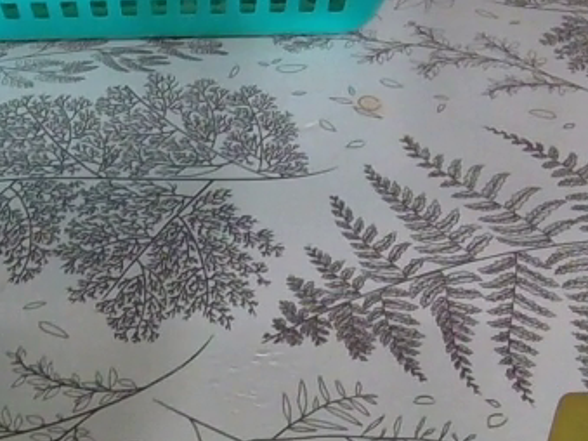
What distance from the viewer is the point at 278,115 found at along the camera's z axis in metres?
0.233

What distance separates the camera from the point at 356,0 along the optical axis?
24.2cm

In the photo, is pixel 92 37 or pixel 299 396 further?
pixel 92 37

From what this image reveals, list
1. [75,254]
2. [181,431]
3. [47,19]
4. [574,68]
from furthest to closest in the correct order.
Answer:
1. [574,68]
2. [47,19]
3. [75,254]
4. [181,431]

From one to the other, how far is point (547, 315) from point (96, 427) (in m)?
0.121

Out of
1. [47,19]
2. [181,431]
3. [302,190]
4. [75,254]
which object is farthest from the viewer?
[47,19]

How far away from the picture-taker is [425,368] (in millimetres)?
177

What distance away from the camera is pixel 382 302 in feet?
0.619

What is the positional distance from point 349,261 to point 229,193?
0.042 m

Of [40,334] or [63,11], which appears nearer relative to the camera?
[40,334]

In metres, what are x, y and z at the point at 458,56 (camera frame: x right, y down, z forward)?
(0.061, -0.062, 0.261)

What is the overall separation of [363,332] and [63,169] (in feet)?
0.344

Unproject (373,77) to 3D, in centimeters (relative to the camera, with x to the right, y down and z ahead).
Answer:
(2.8, -5.2, 25.0)

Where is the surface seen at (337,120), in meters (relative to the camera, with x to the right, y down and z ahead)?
(0.014, -0.034, 0.233)

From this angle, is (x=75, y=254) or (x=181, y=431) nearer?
(x=181, y=431)

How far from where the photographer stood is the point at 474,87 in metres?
0.250

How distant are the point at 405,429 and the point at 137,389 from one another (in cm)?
6.5

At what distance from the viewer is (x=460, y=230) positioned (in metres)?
0.207

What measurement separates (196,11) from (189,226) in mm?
86

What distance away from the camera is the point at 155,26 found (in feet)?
0.798

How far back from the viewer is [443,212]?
21.1cm

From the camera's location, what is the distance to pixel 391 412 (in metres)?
0.169
